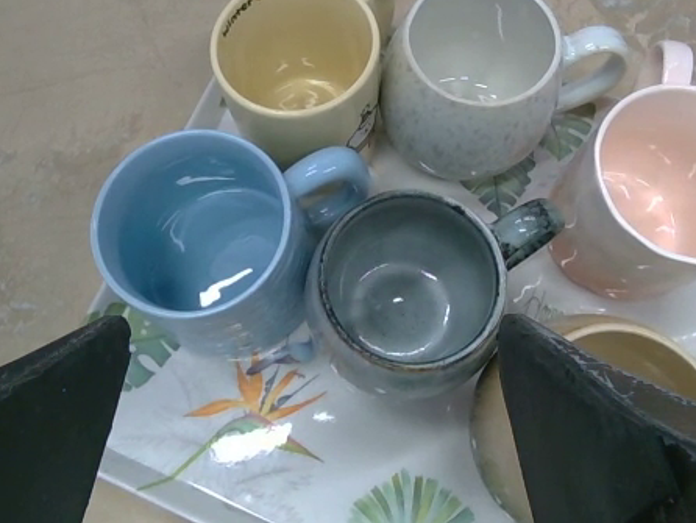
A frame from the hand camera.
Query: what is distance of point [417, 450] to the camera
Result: The camera is separated from point [417, 450] by 32.5 centimeters.
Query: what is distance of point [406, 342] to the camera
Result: The camera is separated from point [406, 342] by 32.9 centimeters.
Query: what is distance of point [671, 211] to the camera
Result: The camera is separated from point [671, 211] by 33.3 centimeters.
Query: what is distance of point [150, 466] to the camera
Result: The camera is separated from point [150, 466] by 32.7 centimeters.
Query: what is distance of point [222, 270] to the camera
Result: The camera is separated from point [222, 270] by 35.0 centimeters.
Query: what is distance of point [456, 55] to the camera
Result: The camera is separated from point [456, 55] by 34.4 centimeters.
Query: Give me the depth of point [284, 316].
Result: The distance from the camera to point [284, 316] is 30.8 centimeters.
